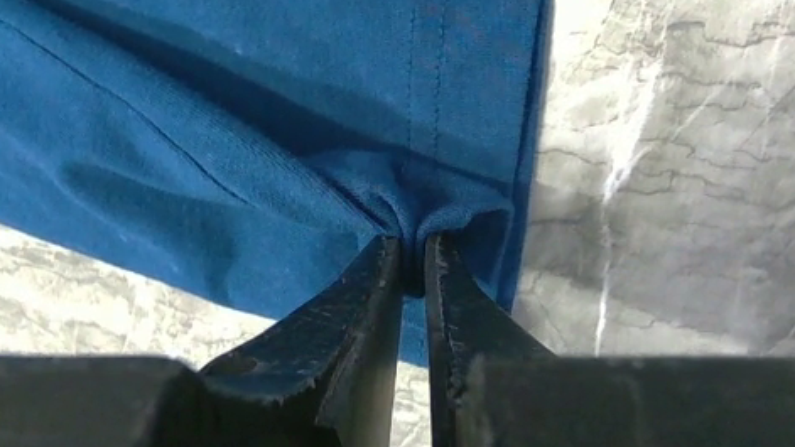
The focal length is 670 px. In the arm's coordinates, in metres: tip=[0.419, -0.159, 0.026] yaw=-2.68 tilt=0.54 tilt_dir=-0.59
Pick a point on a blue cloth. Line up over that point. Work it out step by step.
Blue cloth: at (215, 12)
Where the gripper would land: (412, 244)
Error right in the picture ~ -0.050 m
Error up in the picture ~ 0.047 m
Picture right, in the arm's axes = (cos(yaw), sin(yaw)) = (cos(-2.68), sin(-2.68)) = (-0.895, -0.445)
Picture up, in the arm's axes = (-sin(yaw), cos(yaw)) = (0.445, -0.895)
Move = error right * picture right + error up * picture up = -0.050 * (-0.895, -0.445) + 0.047 * (0.445, -0.895) = (0.066, -0.020) m
Target = tip + move = (0.419, -0.159) + (0.066, -0.020) = (0.485, -0.179) m
Length of the move = sqrt(0.066**2 + (-0.020)**2) = 0.069 m
Lined up before the move (within 0.02 m)? 0.069 >= 0.02, so no
